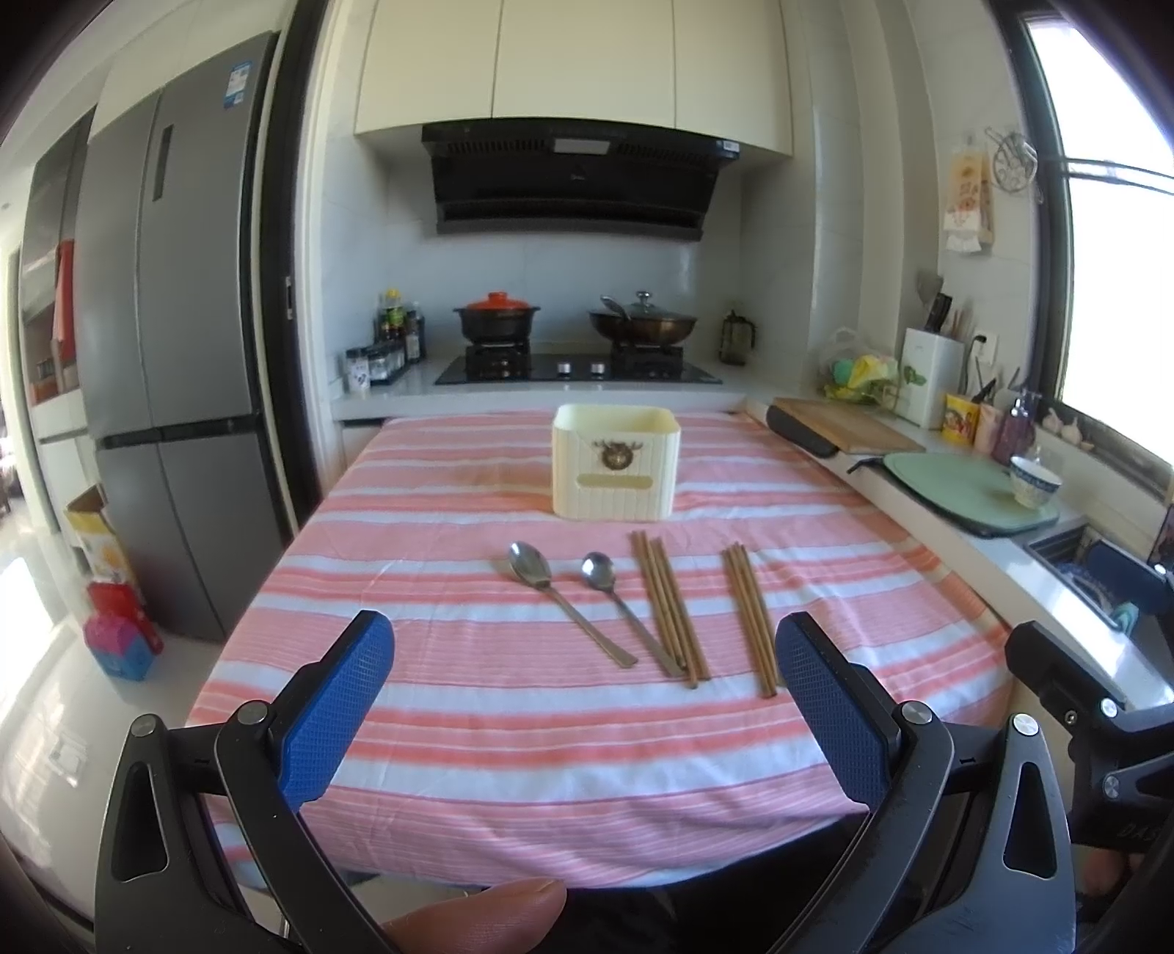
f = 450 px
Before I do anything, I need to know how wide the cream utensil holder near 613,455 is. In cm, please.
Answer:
15.7
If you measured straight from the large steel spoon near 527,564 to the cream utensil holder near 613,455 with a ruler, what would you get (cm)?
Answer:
17.6
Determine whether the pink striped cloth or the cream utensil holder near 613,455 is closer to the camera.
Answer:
pink striped cloth
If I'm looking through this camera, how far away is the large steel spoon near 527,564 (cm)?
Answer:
47.8
